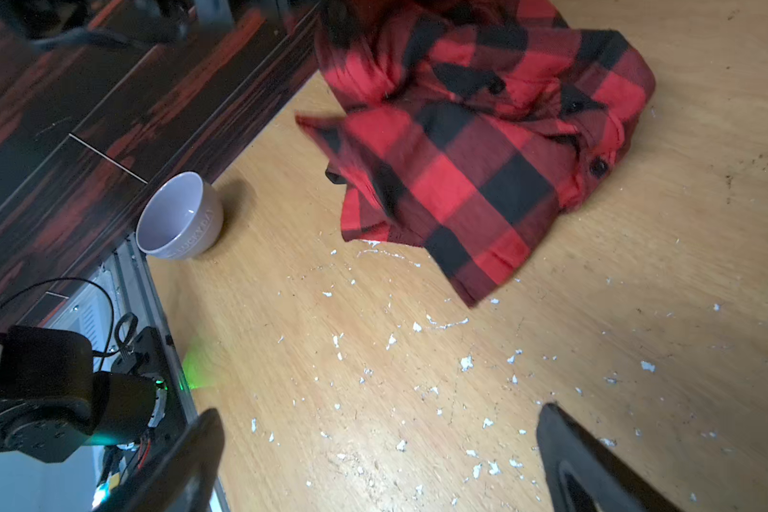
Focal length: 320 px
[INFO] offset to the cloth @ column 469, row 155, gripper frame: 8.0 cm right, 2.7 cm up, 19.4 cm forward
